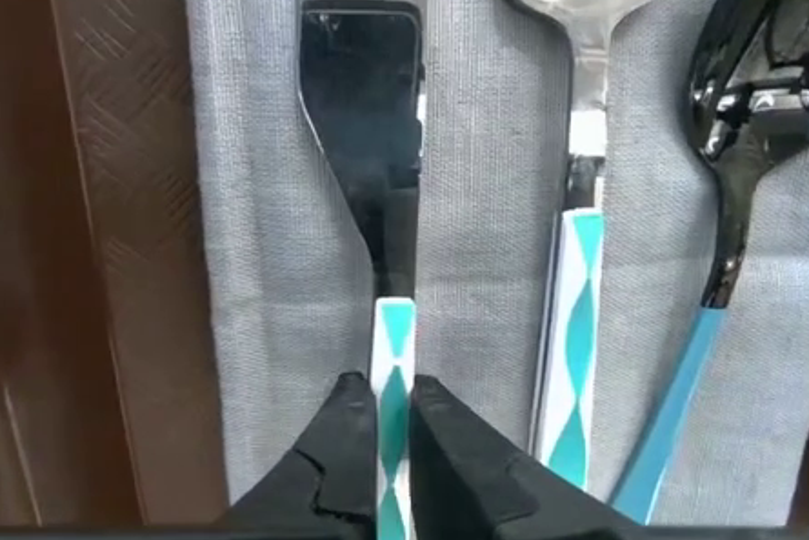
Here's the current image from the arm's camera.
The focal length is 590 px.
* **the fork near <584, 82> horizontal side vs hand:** Right.
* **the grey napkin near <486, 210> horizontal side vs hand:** Right.
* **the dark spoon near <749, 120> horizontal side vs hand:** Right.
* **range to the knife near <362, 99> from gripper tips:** 5 cm.
